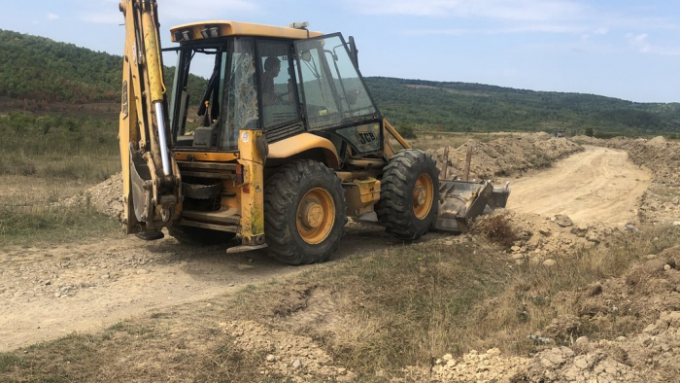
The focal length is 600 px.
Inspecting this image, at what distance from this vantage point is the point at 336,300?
5.62 meters

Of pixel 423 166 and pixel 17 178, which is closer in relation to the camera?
pixel 423 166

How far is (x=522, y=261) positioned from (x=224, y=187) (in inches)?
147

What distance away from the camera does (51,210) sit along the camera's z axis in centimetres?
904

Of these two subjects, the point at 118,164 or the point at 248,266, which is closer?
the point at 248,266

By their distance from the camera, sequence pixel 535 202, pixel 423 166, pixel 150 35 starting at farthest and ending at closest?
pixel 535 202 > pixel 423 166 > pixel 150 35

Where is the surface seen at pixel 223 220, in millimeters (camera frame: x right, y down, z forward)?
(-1260, 311, 6492)

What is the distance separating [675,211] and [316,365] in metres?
8.98

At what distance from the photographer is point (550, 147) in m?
23.8

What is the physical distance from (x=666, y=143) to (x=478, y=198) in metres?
17.9

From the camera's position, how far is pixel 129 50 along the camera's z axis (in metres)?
6.41

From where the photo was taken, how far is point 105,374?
12.6 ft

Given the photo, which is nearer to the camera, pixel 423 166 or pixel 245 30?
pixel 245 30

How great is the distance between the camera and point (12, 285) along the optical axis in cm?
588

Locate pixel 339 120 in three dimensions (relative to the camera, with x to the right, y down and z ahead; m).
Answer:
(-0.01, -0.90, 7.58)

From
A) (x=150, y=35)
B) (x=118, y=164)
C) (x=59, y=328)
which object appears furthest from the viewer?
(x=118, y=164)

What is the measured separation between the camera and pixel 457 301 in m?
5.80

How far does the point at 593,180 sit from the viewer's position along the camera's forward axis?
1672 centimetres

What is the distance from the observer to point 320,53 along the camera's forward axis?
7410mm

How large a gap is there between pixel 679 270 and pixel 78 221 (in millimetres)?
7848

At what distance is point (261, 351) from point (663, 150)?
2096cm

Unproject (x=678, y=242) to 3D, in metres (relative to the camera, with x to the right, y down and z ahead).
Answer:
(4.20, 0.63, 7.42)

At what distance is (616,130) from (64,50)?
2365 inches
